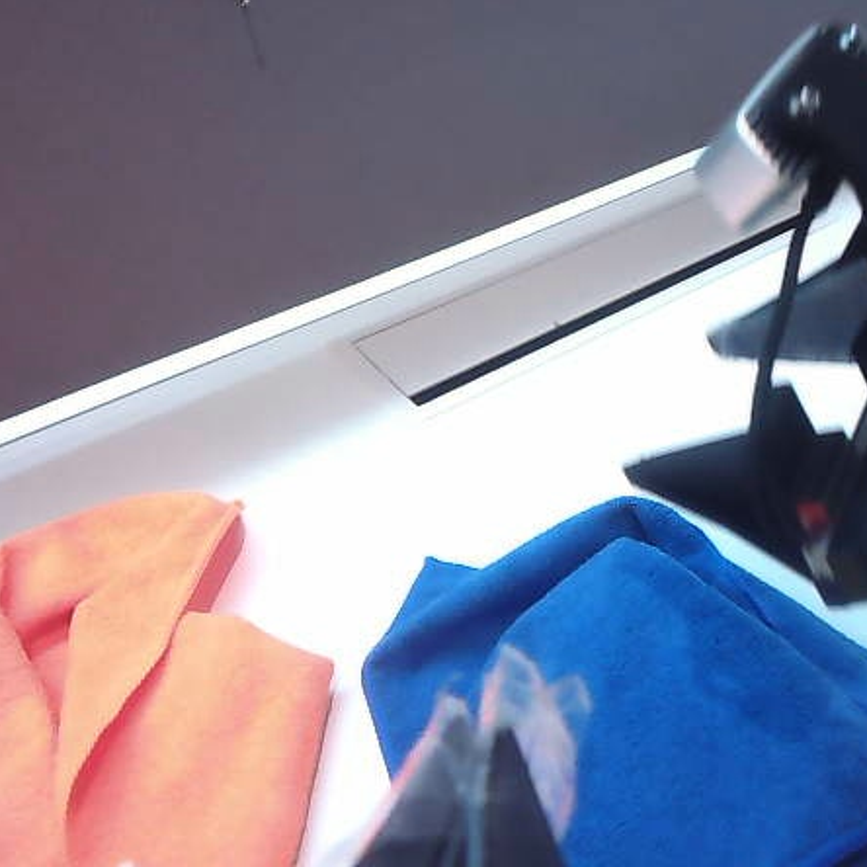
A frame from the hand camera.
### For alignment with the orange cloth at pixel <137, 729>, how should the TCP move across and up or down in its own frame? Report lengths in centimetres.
16.7 cm to the left, 21.6 cm down.

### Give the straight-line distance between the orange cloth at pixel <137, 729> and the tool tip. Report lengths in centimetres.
~33.2 cm.

